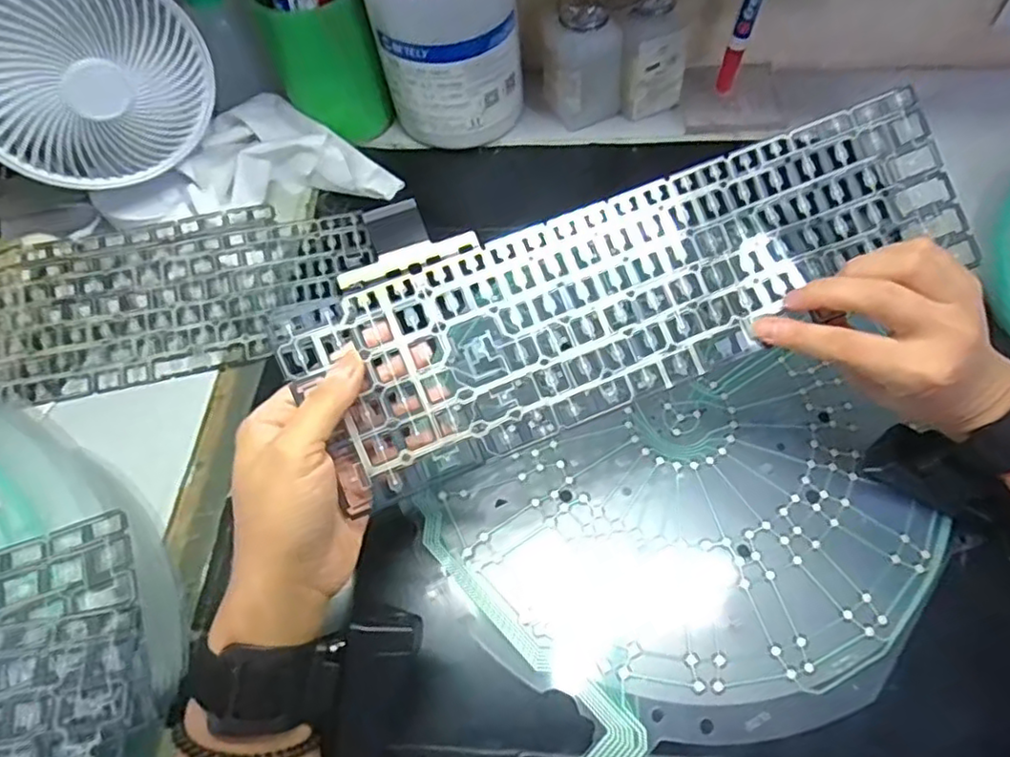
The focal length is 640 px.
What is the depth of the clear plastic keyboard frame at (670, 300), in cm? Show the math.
Edge pixels: (293, 391), (930, 132)
Real size ≈ 36.0 cm
Size in the image = sqrt((930 - 293)^2 + (391 - 132)^2) = 688 px
Depth = focal length * real size / size in the image = 640 * 36.0 / 688 = 33.5 cm
